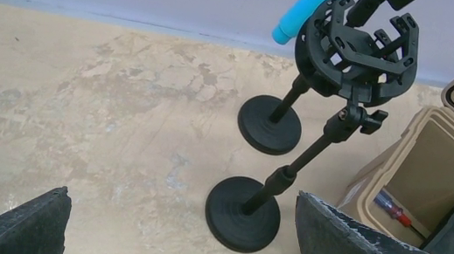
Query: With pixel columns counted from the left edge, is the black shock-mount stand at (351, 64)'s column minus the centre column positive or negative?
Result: positive
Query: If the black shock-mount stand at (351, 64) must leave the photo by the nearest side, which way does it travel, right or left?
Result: right
